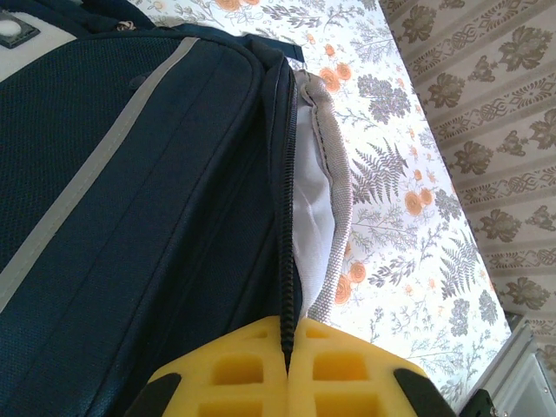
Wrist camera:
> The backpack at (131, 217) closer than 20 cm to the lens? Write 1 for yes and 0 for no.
1
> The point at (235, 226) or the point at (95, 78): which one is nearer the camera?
the point at (235, 226)
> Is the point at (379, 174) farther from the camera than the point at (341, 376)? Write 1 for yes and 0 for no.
1
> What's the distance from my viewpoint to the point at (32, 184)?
13.7 cm
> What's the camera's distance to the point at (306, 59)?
49.3 cm
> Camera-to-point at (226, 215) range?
13.1 cm
